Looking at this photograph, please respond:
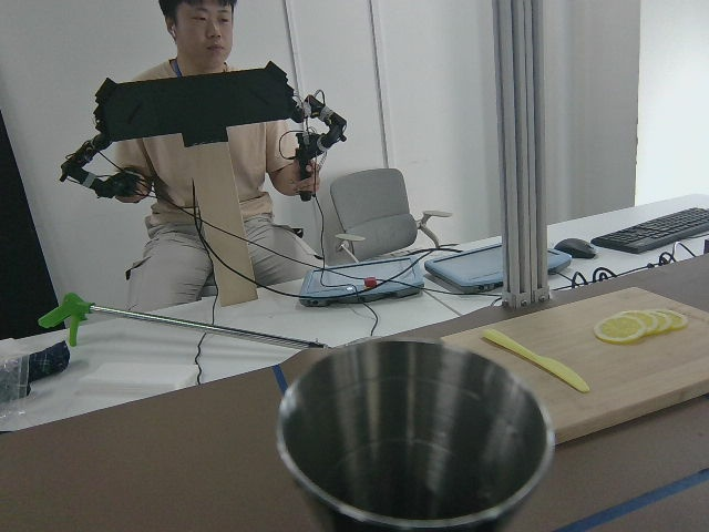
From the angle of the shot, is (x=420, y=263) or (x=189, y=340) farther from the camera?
(x=420, y=263)

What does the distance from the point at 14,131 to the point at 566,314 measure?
2.328 m

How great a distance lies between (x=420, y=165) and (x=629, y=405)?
2.427m

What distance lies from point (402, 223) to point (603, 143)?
1059mm

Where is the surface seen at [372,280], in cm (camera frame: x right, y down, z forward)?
(4.1, 2.8, 118.2)

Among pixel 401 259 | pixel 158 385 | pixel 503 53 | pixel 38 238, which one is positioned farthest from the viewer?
pixel 38 238

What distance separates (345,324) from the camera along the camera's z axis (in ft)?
3.569

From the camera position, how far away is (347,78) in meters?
2.567

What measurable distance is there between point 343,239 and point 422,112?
89.5 centimetres

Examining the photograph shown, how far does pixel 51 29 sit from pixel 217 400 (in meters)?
2.154

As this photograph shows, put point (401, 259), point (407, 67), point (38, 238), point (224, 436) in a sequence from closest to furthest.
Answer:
point (224, 436) < point (401, 259) < point (38, 238) < point (407, 67)

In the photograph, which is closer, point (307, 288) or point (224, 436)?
point (224, 436)

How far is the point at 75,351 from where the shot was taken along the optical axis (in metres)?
1.126

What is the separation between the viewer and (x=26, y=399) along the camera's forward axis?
2.969 feet

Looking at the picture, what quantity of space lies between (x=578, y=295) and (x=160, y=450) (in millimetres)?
635

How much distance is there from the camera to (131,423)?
2.017 ft

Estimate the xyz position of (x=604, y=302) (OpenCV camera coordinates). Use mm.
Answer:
(355, 47, 735)

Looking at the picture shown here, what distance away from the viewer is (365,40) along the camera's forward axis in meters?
2.551

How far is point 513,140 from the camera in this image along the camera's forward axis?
0.712 m

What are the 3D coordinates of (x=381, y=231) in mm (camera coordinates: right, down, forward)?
(133, -189, 2580)

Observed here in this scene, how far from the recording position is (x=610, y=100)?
2.459m

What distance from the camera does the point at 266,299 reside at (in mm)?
1297

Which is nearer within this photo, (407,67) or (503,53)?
(503,53)
